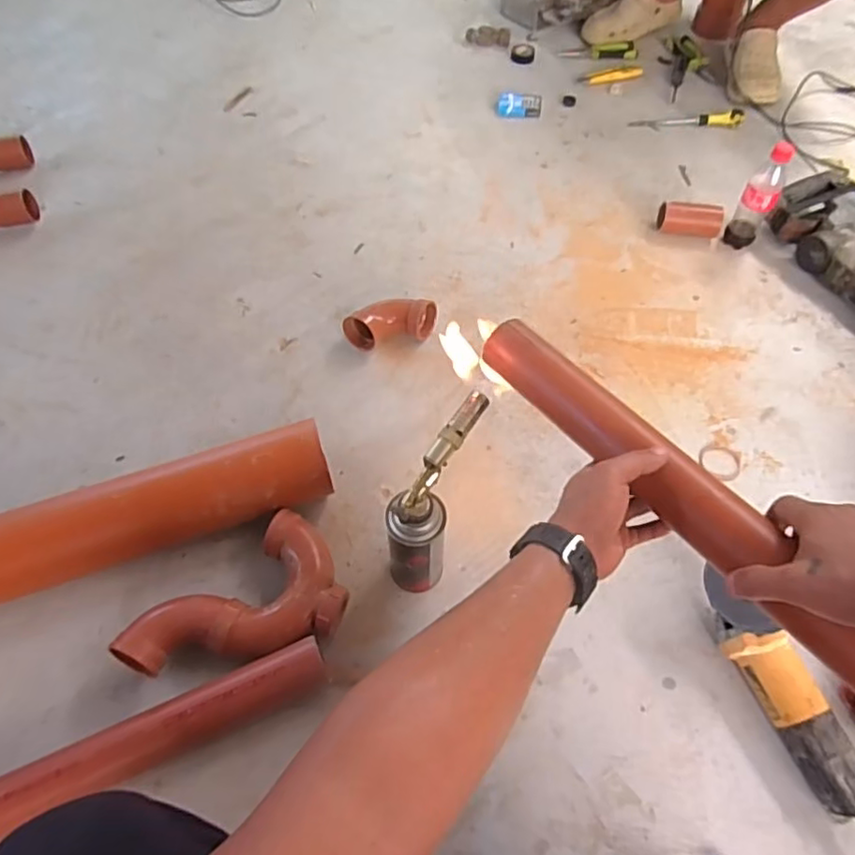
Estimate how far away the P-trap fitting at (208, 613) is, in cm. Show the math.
Endpoints: (134, 670), (319, 532)
Real size ≈ 27.7 cm
Size in the image = √((319 - 134)² + (670 - 532)²) = 231 px
Focal length ≈ 610 px
Distance from the camera = focal length × real size / size in the image = 610 × 27.7 / 231 = 73.1 cm
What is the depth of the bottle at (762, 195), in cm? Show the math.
Endpoints: (786, 141), (733, 248)
Real size ≈ 20.9 cm
Size in the image = √((786 - 733)² + (248 - 141)²) = 119 px
Distance from the camera = focal length × real size / size in the image = 610 × 20.9 / 119 = 107.1 cm
